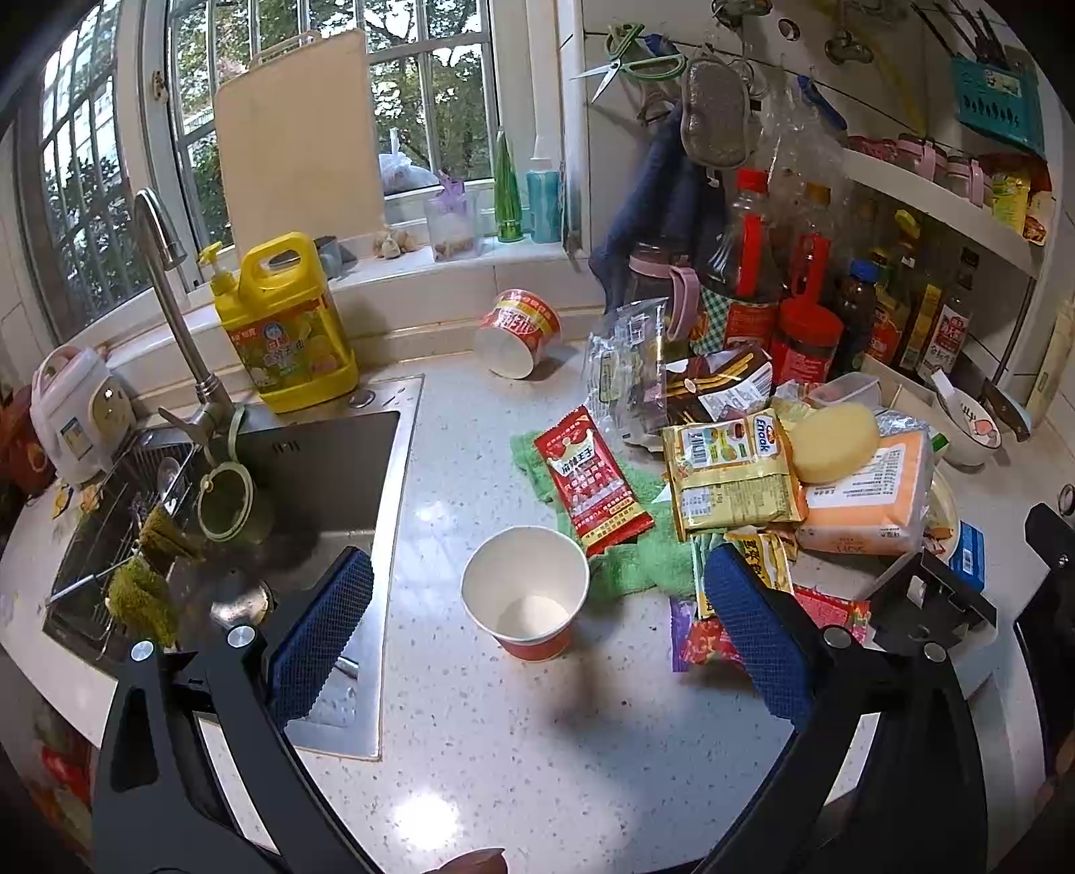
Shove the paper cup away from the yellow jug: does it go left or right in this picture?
right
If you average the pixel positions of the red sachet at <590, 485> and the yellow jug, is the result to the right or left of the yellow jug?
right
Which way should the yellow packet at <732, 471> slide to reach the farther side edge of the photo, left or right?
left
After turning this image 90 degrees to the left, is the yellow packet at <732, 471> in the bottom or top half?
top
